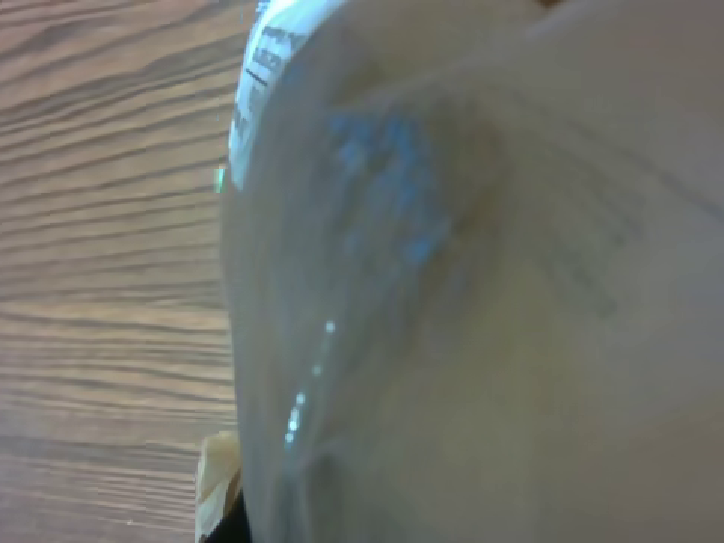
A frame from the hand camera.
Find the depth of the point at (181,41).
Approximately 18.7 cm.
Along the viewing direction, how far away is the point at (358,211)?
Approximately 19.1 cm.
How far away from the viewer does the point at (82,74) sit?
Approximately 19.6 cm.
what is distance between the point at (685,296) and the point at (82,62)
Approximately 25.1 cm.
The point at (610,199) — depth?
Approximately 17.8 cm.
